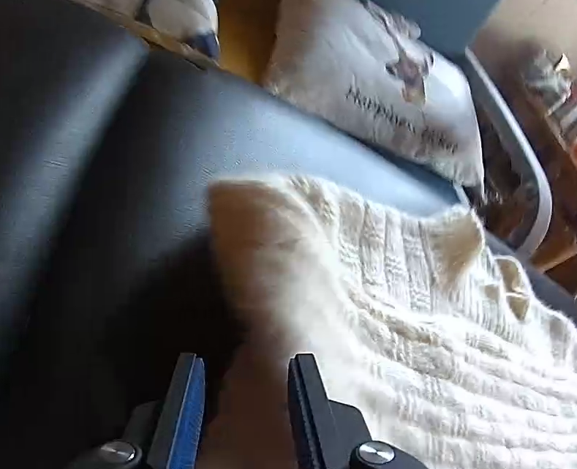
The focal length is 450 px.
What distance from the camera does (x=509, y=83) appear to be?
4.292 ft

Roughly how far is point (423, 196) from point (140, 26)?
0.43 m

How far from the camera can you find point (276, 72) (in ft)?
2.24

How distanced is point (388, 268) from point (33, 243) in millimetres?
186

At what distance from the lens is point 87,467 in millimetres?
67

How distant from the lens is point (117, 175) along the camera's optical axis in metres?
0.21

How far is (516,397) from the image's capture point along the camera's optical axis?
0.24 m

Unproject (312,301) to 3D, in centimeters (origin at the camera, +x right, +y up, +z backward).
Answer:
(0.8, -2.2, -15.0)

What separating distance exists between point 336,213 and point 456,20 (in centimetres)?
91.0

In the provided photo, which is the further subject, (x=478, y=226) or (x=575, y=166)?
(x=575, y=166)

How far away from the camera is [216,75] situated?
297 mm

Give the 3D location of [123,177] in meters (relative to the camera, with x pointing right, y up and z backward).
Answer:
(-0.080, 0.028, -0.207)

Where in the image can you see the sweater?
(438,350)

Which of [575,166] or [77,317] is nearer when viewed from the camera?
[77,317]

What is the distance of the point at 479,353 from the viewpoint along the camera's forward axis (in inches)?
9.56

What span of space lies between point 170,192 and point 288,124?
124 mm

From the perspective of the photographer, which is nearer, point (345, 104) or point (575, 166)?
point (345, 104)

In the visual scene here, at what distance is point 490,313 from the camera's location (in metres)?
0.30
